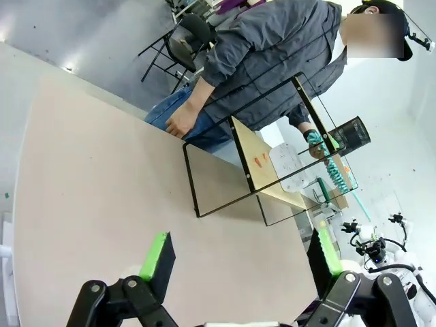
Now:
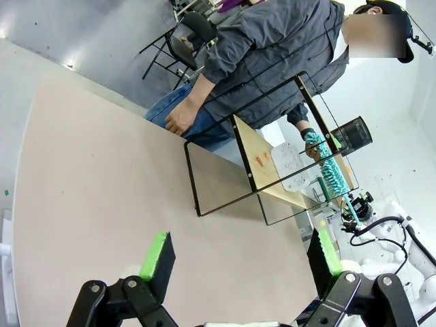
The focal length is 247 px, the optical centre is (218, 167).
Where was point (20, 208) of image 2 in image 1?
[21, 210]
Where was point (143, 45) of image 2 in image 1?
[142, 48]
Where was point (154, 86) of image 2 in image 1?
[154, 88]
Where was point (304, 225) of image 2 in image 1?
[304, 225]
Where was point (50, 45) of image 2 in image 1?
[49, 49]
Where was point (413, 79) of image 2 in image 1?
[412, 78]
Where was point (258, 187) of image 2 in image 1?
[256, 188]
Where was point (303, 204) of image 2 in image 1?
[303, 205]
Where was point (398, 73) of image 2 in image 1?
[396, 72]
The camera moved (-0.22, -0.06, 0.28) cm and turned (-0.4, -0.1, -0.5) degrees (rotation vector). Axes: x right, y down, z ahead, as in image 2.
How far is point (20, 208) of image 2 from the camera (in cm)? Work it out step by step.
Match in image 1: (21, 210)
Lens distortion: too large to triangulate
Depth by eye ≈ 24.4 cm
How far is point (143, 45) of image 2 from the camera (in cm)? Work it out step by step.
Match in image 1: (142, 48)
Lens distortion: too large to triangulate
Depth by eye ≈ 213.9 cm
